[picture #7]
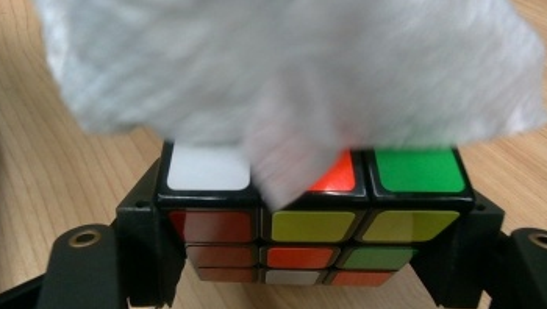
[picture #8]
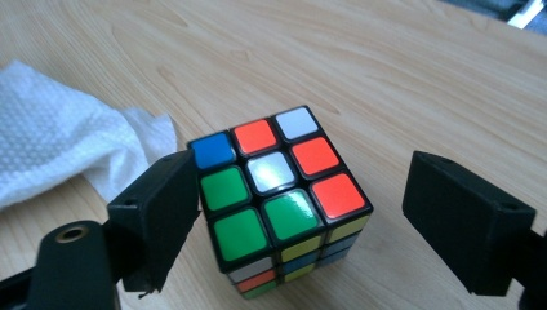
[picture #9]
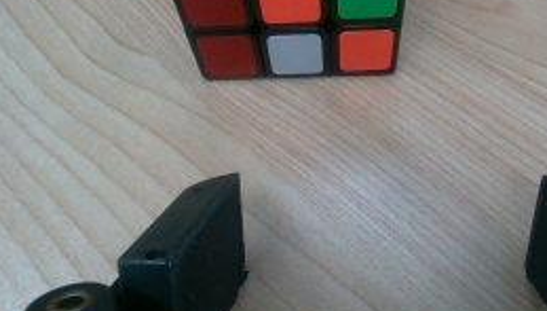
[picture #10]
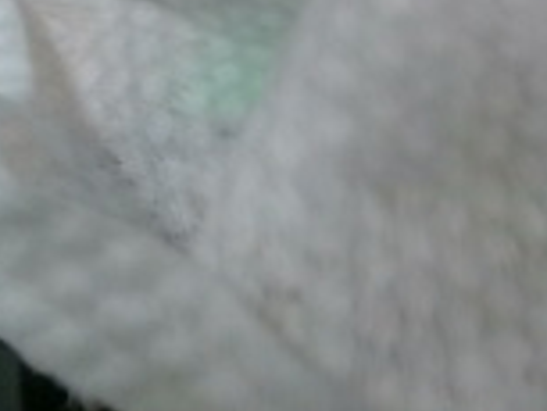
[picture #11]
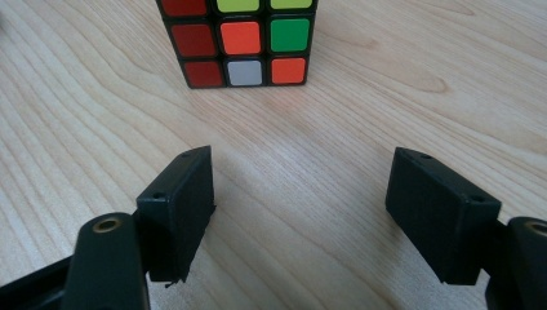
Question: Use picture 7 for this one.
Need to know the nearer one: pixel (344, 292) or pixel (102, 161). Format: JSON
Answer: {"value": "pixel (344, 292)"}

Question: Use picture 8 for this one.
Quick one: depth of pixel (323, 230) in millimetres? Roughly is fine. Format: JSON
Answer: {"value_mm": 97}

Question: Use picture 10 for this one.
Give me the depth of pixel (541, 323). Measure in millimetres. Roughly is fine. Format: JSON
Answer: {"value_mm": 67}

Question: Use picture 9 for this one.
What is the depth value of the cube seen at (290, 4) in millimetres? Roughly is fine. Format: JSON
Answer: {"value_mm": 113}

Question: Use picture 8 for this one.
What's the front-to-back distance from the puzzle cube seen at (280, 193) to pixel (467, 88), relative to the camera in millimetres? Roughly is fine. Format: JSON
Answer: {"value_mm": 116}

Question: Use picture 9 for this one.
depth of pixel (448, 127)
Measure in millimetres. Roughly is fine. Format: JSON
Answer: {"value_mm": 119}

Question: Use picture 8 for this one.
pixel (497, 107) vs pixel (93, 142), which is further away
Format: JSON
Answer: {"value": "pixel (497, 107)"}

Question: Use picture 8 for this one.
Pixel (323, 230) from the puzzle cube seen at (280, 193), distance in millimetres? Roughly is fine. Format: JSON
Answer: {"value_mm": 21}

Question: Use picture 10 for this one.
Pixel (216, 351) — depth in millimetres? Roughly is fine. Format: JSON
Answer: {"value_mm": 64}

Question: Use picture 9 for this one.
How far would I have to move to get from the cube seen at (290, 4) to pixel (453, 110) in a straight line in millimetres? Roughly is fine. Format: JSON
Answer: {"value_mm": 51}

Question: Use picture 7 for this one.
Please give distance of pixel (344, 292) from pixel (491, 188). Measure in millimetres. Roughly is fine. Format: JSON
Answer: {"value_mm": 91}

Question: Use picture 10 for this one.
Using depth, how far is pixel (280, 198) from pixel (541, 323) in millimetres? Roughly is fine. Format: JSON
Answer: {"value_mm": 25}

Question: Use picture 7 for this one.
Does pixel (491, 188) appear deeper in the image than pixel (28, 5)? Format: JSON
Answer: {"value": false}

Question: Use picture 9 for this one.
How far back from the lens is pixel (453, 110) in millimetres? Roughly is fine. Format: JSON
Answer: {"value_mm": 122}

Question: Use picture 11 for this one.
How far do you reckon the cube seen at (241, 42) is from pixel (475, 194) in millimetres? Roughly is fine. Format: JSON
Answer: {"value_mm": 91}

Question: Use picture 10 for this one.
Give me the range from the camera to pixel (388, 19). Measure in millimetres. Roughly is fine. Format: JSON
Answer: {"value_mm": 66}

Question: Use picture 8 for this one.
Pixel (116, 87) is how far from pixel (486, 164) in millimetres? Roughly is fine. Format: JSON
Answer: {"value_mm": 268}

